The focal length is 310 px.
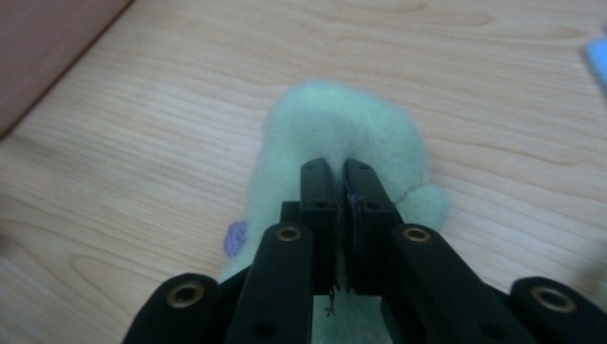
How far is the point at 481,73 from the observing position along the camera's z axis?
177 millimetres

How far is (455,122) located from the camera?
0.164 m

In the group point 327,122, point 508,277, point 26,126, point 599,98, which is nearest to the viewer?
point 327,122

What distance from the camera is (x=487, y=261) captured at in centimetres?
13.2

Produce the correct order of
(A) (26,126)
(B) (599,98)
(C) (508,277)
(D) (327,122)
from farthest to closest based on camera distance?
1. (A) (26,126)
2. (B) (599,98)
3. (C) (508,277)
4. (D) (327,122)

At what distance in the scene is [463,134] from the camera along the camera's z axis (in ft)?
0.527

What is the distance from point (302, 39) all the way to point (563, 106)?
0.499ft

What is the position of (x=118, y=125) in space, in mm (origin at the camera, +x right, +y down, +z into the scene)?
(-110, -27, 183)

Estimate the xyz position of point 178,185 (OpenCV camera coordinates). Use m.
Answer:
(-0.065, 0.007, 0.162)

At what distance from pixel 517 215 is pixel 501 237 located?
0.013 meters

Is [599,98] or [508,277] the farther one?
[599,98]

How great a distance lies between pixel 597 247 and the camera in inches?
5.14

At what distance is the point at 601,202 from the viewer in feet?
0.455

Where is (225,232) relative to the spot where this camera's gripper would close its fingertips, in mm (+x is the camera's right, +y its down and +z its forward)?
(-46, 23, 35)

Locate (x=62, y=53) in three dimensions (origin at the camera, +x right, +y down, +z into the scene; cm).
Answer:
(-15.6, -7.7, 20.0)

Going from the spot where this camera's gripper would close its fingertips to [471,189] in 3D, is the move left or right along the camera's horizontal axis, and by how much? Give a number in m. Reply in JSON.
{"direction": "right", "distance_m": 0.071}

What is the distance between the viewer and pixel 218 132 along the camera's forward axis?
17.5cm

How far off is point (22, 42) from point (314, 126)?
190mm

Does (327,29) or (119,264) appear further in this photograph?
(327,29)

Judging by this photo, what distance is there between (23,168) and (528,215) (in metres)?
0.263

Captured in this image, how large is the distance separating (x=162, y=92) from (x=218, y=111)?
41 mm

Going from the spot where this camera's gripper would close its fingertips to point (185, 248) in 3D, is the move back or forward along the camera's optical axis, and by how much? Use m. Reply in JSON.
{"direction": "forward", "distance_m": 0.034}

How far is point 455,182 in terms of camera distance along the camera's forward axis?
149mm

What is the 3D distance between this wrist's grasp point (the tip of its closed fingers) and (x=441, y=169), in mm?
72

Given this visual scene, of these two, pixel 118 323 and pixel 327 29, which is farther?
pixel 327 29

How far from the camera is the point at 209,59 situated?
20.2 cm

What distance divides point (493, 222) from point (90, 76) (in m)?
0.250
